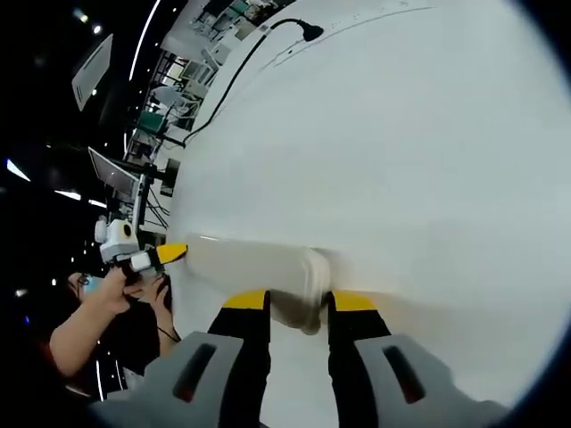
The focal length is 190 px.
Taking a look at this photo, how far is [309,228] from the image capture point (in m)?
0.151

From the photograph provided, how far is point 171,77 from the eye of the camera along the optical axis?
153.02 inches

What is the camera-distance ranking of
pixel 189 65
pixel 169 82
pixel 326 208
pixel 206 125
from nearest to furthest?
pixel 326 208
pixel 206 125
pixel 189 65
pixel 169 82

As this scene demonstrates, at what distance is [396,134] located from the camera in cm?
11.7

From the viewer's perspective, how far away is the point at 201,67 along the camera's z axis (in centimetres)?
239.7

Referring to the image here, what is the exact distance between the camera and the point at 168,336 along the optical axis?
348mm

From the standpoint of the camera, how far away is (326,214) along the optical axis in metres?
0.143

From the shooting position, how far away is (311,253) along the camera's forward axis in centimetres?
11.2

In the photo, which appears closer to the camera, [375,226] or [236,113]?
[375,226]

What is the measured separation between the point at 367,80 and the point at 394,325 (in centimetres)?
20.2

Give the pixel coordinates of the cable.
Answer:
[241,70]

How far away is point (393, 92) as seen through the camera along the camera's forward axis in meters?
0.122

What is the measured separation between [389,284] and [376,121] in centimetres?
12.0

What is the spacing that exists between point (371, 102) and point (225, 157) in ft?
0.774

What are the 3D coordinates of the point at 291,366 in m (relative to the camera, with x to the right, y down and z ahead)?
(-0.004, 0.145, 0.128)

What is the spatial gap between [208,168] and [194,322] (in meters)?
0.295

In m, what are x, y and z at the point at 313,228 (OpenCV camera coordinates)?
(0.014, 0.017, 0.148)

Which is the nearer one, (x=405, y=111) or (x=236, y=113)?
(x=405, y=111)
